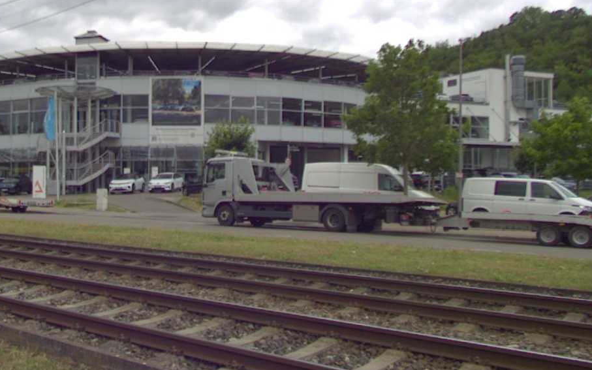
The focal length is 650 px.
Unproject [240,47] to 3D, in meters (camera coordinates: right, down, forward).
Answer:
(-4.62, -11.09, 54.18)

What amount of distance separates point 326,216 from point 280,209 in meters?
2.01

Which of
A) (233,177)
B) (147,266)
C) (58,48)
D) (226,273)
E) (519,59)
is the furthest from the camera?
(519,59)

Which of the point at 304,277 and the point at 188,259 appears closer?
the point at 304,277

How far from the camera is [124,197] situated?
1865 inches

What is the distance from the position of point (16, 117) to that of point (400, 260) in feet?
184

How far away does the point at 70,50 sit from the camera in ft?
172

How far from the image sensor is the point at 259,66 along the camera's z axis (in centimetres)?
6370

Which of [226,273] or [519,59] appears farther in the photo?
[519,59]

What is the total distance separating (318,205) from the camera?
22.1 meters

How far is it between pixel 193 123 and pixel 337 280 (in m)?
45.8

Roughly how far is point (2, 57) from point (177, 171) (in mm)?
18822

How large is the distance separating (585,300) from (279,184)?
1743cm

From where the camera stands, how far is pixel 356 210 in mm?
21534

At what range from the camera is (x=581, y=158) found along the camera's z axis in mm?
41380

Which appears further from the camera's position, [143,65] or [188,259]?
[143,65]

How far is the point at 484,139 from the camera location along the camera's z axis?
7766 cm

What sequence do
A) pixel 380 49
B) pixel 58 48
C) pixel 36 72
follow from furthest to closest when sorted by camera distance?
pixel 36 72 → pixel 58 48 → pixel 380 49

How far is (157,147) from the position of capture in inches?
2119

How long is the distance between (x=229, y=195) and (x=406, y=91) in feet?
27.2

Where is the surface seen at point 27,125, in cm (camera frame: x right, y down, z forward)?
(-2377, -517, 5480)

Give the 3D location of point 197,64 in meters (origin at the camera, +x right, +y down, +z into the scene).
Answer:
(-8.63, -10.32, 56.87)

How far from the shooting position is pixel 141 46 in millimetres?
51886
